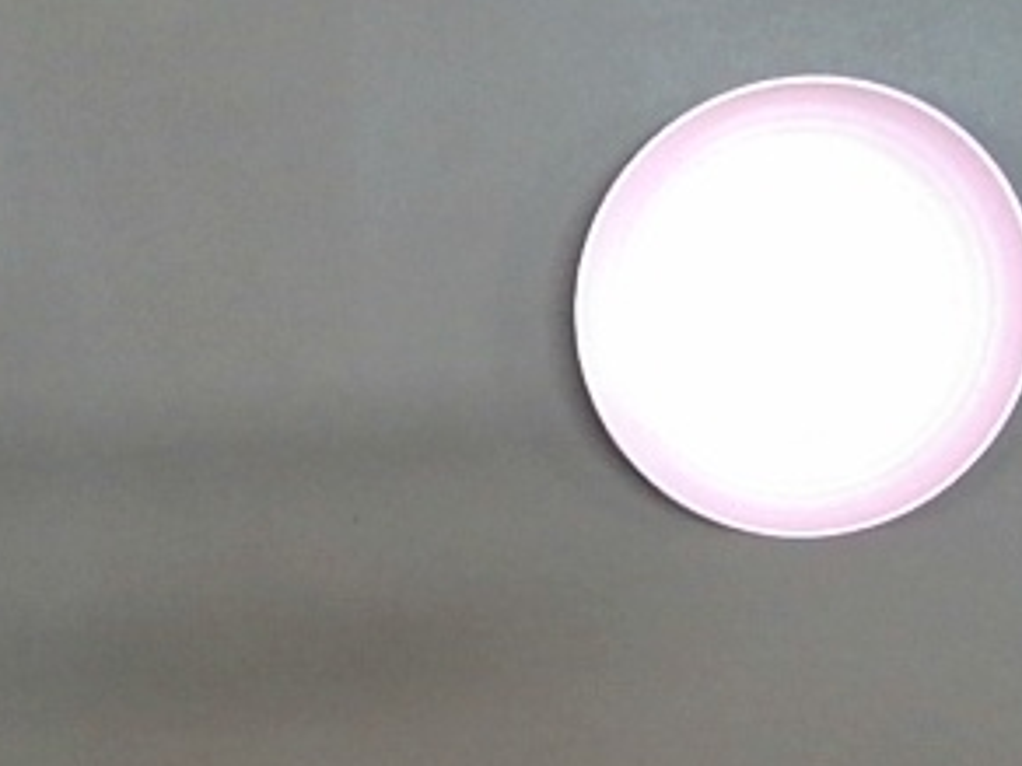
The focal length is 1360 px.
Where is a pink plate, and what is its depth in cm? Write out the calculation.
Pixel: (806, 309)
Opposite edges: (639, 474), (973, 140)
Apparent size = sqrt((973 - 639)^2 + (474 - 140)^2) = 472 px
Physical size ≈ 19.9 cm
Distance from the camera = focal length * physical size / apparent size = 1360 * 19.9 / 472 = 57.3 cm
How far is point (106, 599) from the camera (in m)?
0.65
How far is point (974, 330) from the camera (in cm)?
58.1
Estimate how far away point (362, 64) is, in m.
0.60
